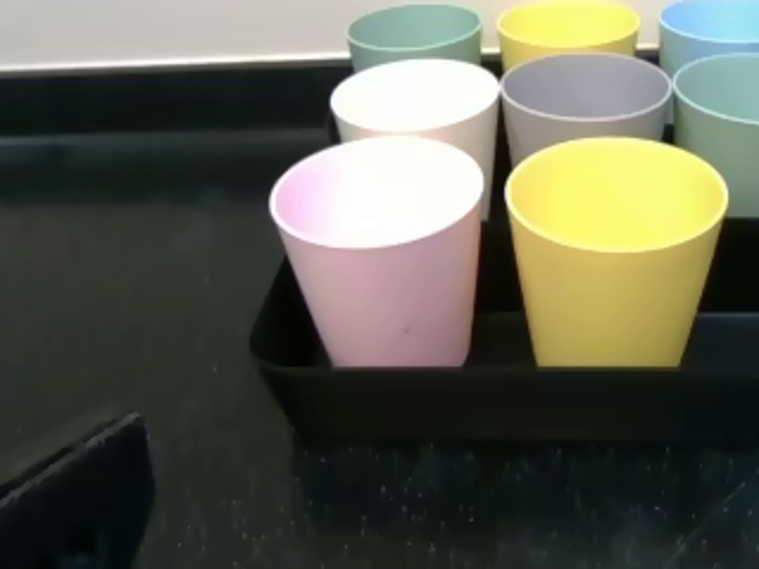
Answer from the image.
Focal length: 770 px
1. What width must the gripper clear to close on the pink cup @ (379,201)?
6.3 cm.
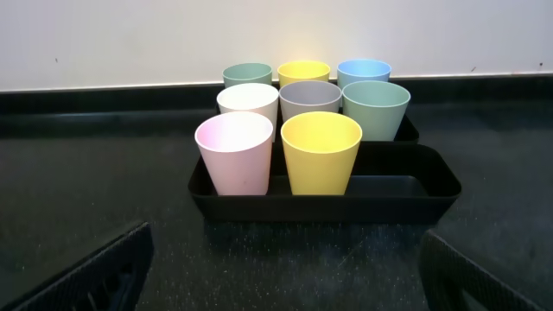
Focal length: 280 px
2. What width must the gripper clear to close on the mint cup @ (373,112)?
6.3 cm.
